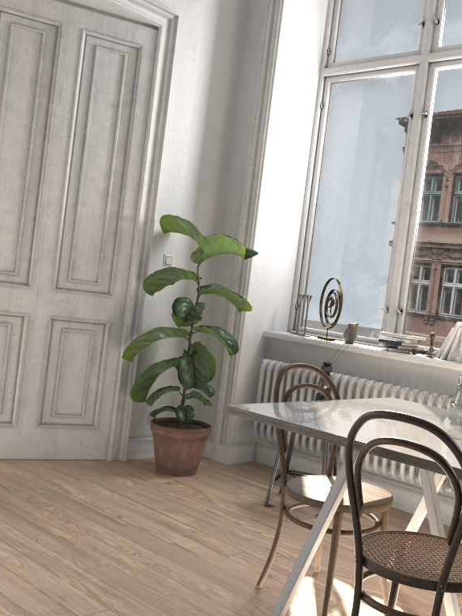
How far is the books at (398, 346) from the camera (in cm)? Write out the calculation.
Opposite edges: (379, 345), (416, 347)
True size ≈ 23.4 cm
Size in the image = √((416 − 379)² + (347 − 345)²) = 37 px
Focal length ≈ 710 px
Distance from the camera = focal length × true size ÷ size in the image = 710 × 23.4 ÷ 37 = 449.0 cm
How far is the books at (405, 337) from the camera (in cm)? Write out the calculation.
Opposite edges: (379, 334), (425, 340)
True size ≈ 29.4 cm
Size in the image = √((425 − 379)² + (340 − 334)²) = 46 px
Distance from the camera = focal length × true size ÷ size in the image = 710 × 29.4 ÷ 46 = 453.8 cm
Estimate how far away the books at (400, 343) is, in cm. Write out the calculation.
Opposite edges: (378, 342), (417, 344)
True size ≈ 24.5 cm
Size in the image = √((417 − 378)² + (344 − 342)²) = 39 px
Distance from the camera = focal length × true size ÷ size in the image = 710 × 24.5 ÷ 39 = 446.0 cm
